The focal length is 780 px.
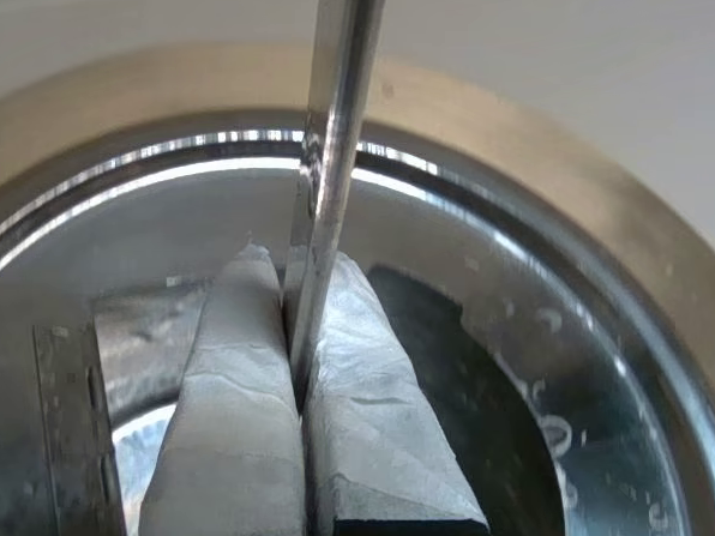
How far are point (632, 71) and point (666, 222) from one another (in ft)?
0.248

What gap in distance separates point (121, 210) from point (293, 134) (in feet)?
0.202

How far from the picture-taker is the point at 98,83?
0.833ft

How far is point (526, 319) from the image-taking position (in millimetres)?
249

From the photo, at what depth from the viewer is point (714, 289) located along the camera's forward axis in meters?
0.265

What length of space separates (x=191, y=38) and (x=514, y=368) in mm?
163

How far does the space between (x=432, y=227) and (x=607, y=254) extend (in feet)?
0.177

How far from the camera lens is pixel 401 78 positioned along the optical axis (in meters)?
0.278

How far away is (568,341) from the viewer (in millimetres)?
248

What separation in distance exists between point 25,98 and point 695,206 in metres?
0.231

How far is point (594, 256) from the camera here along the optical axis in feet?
0.848

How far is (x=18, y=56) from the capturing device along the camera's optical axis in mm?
268

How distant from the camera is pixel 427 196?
26.1cm

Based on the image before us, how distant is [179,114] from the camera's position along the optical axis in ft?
0.828

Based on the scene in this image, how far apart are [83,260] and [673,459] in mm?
179

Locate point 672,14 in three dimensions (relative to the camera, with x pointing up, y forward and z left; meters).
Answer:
(0.099, 0.339, -0.121)

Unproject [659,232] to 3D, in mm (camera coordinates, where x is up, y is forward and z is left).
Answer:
(11, 271, -94)

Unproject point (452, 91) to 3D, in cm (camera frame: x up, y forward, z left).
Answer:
(6.0, 28.1, -3.1)
